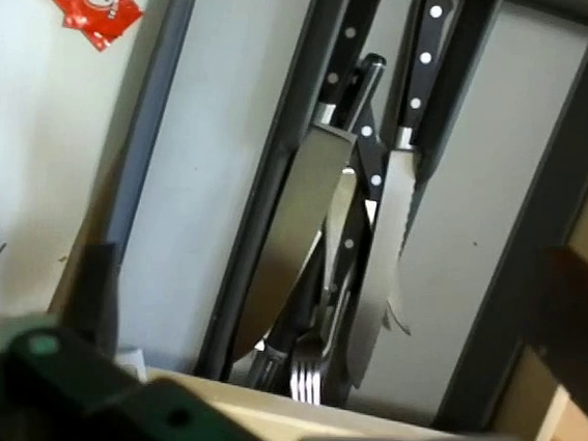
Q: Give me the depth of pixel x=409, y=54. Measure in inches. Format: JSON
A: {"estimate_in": 22.5}
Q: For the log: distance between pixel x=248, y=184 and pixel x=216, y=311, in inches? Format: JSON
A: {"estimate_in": 4.2}
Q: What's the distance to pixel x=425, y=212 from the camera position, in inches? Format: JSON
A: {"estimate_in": 25.0}
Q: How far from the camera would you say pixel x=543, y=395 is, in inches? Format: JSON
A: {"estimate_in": 24.9}
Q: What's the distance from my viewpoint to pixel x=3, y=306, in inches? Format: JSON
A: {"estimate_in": 23.1}
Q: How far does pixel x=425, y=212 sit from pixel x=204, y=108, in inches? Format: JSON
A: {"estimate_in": 7.9}
